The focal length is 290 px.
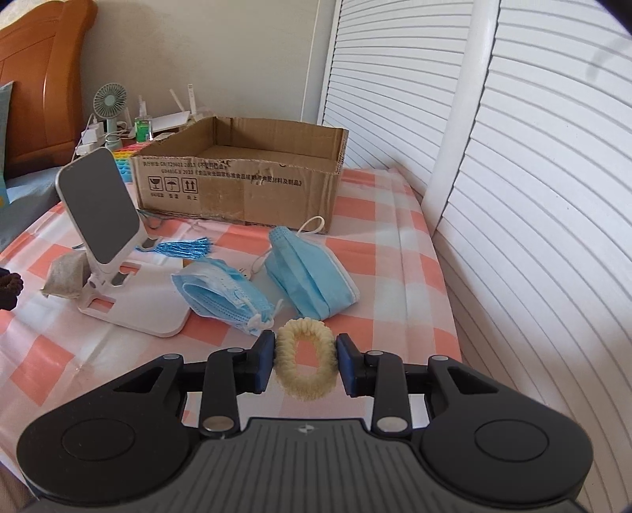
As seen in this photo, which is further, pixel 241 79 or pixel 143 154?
pixel 241 79

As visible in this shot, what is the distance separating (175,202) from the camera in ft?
1.068

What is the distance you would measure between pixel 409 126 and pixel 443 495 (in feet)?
1.927

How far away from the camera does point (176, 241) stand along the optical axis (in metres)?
0.296

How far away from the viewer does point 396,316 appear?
24.4 cm

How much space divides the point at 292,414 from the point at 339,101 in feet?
2.907

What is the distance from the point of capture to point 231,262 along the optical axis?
281 mm

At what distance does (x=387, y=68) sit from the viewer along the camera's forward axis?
0.526m

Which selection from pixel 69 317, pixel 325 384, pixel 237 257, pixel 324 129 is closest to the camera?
pixel 325 384

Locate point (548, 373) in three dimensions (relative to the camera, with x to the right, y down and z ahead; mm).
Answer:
(257, 110, 218)

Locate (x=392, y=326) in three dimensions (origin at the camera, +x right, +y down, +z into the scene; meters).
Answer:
(0.072, 0.046, 0.235)

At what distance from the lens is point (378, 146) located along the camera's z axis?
24.41 inches

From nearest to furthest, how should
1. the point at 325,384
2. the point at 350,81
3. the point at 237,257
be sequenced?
the point at 325,384
the point at 237,257
the point at 350,81

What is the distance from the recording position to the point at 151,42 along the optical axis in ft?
2.186

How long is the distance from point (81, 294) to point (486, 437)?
0.293 metres

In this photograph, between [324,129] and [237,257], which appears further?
[324,129]

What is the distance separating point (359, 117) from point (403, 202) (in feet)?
1.318

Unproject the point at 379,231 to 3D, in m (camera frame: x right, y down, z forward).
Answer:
(0.090, -0.048, 0.350)

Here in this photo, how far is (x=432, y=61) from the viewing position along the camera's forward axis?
1.266 feet

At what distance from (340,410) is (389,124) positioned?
0.582m

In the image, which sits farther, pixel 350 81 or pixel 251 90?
pixel 251 90

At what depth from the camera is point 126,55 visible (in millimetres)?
664

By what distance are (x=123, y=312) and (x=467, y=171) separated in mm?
418
